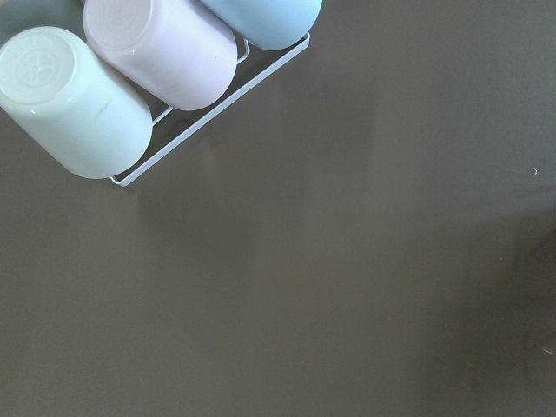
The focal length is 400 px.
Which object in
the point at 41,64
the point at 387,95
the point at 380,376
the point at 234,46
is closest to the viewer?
the point at 41,64

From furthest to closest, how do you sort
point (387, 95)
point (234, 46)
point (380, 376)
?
point (387, 95) > point (380, 376) > point (234, 46)

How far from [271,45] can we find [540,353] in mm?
352

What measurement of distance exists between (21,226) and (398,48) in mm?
390

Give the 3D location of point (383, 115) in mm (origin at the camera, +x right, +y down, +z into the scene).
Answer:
(100, -90, 383)

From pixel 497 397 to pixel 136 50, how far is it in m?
0.395

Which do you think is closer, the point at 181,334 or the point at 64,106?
the point at 64,106

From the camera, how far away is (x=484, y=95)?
1.269 ft

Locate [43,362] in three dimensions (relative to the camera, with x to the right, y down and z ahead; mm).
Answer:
(-206, 133, 352)

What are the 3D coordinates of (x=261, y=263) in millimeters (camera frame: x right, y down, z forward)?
(-16, 48, 365)

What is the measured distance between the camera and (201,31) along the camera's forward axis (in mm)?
254

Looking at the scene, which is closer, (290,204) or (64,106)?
(64,106)

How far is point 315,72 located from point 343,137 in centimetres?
6.9

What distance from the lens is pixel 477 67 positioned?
15.36 inches

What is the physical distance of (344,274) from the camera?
365mm

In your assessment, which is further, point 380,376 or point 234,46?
point 380,376

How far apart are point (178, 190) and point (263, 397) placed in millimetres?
199

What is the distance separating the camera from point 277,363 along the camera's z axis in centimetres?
35.5

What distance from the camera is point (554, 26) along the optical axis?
396 millimetres

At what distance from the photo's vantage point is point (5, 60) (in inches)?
8.54

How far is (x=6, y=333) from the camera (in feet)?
1.162

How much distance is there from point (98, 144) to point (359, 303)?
24.8cm

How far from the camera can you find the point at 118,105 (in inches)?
9.79
